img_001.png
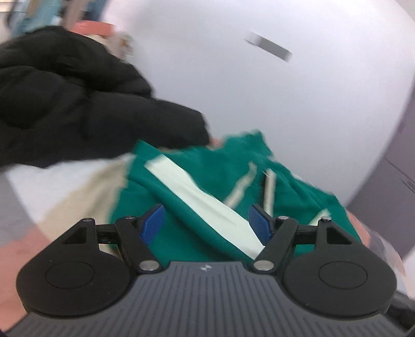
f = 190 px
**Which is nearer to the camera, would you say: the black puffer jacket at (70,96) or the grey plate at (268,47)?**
the black puffer jacket

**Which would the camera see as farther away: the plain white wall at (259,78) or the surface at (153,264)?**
the plain white wall at (259,78)

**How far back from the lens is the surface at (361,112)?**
about 1.24 meters

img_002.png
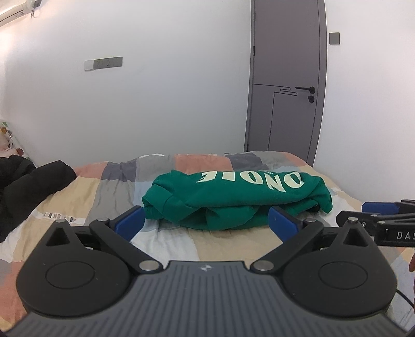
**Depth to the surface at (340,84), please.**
about 0.97 meters

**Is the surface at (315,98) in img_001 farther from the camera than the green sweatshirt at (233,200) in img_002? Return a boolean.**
true

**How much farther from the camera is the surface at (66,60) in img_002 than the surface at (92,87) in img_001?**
0.76 meters

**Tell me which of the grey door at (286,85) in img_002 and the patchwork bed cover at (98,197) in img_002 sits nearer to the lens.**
the patchwork bed cover

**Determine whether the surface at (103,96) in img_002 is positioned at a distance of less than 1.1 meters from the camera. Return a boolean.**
false

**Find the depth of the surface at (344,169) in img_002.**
about 1.05 meters

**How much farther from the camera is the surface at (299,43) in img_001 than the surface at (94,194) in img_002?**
0.51 meters

